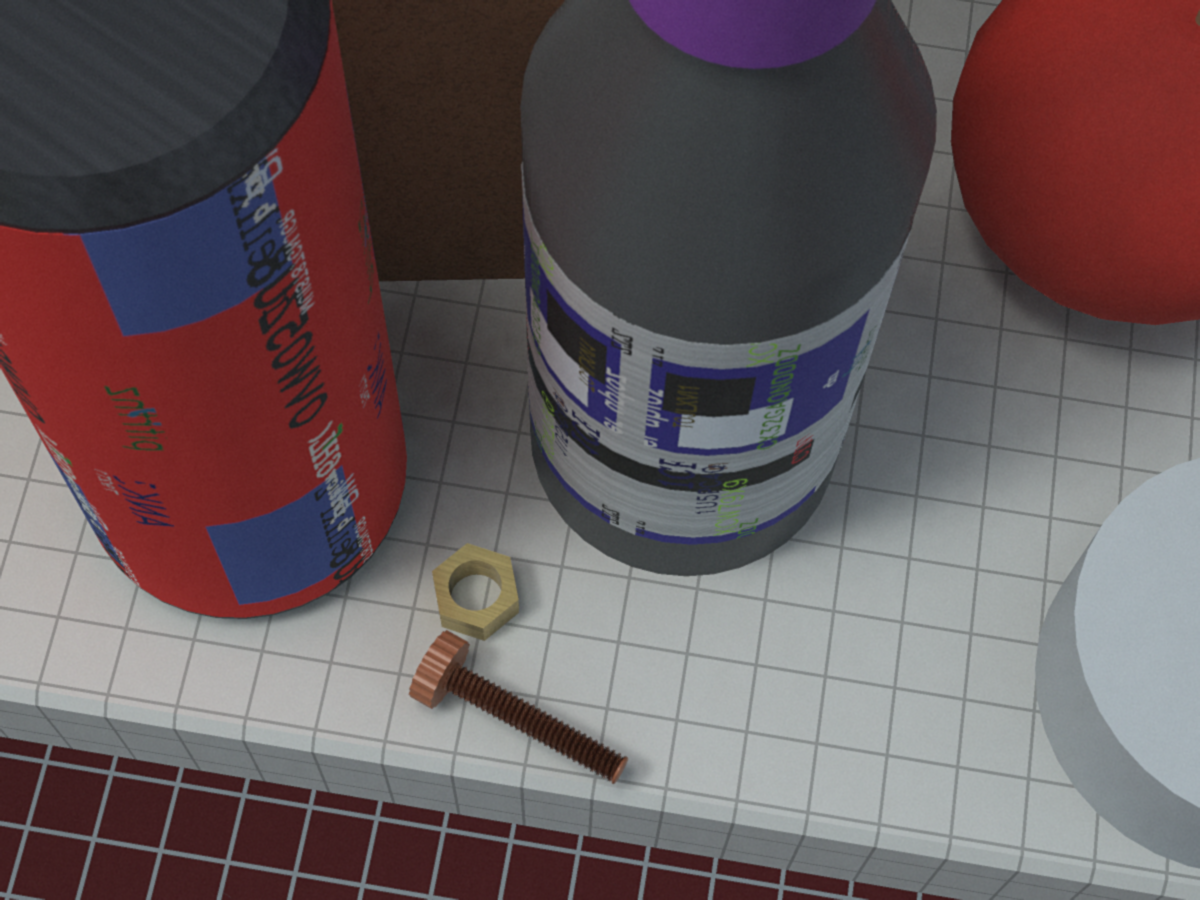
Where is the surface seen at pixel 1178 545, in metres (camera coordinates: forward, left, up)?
(0.313, -0.088, -0.015)

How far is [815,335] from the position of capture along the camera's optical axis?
0.264m

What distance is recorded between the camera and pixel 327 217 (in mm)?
244

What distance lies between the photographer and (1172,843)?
314 millimetres

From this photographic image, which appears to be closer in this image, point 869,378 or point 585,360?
point 585,360

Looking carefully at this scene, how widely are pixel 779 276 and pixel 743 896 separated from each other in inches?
41.34

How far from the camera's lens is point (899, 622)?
1.103 feet

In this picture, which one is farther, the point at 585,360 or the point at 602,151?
the point at 585,360

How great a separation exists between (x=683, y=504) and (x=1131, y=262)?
8.0 cm

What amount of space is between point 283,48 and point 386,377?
0.088 metres

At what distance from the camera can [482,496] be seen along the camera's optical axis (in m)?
0.344

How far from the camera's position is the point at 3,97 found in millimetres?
216

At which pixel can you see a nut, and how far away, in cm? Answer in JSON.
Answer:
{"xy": [469, 566], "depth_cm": 33.4}

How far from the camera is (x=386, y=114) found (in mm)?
311

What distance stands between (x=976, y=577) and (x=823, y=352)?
84 mm

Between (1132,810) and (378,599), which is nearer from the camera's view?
(1132,810)

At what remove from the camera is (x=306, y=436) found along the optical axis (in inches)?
11.01

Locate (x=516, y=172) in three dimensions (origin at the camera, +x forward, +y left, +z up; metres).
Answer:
(0.327, 0.013, 0.044)
